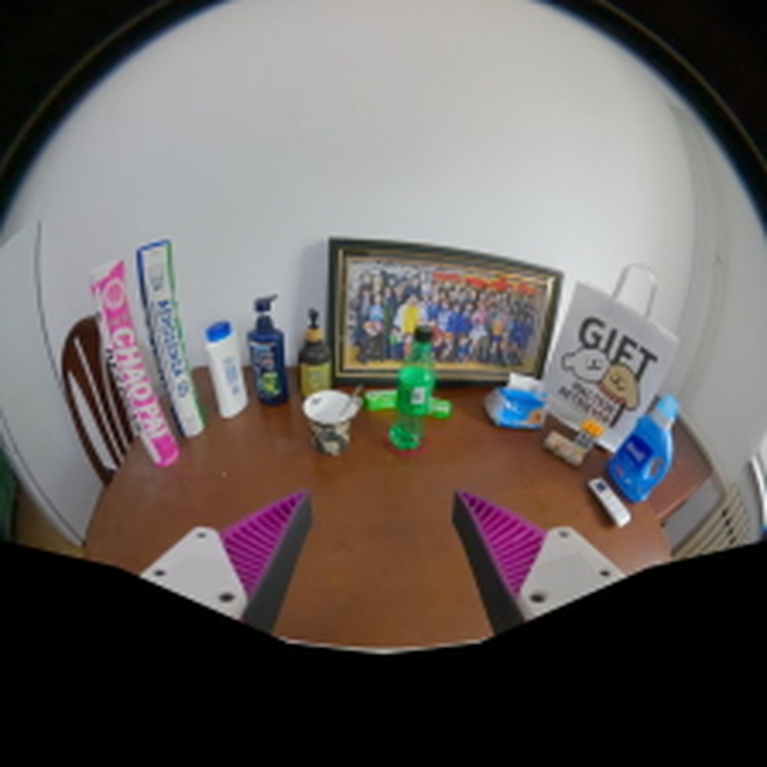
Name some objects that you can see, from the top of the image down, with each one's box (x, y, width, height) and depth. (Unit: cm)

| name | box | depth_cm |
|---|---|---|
| framed group photo | [325, 240, 237, 147] | 73.2 |
| white gift bag | [544, 264, 134, 188] | 56.6 |
| dark blue pump bottle | [247, 294, 41, 110] | 56.8 |
| brown pump bottle | [298, 308, 34, 89] | 62.0 |
| white bottle | [205, 322, 45, 96] | 53.7 |
| green plastic bottle | [390, 325, 45, 127] | 49.7 |
| blue wet wipes pack | [486, 384, 62, 44] | 65.3 |
| paper cup | [305, 390, 55, 65] | 56.5 |
| white remote control | [589, 479, 41, 48] | 42.6 |

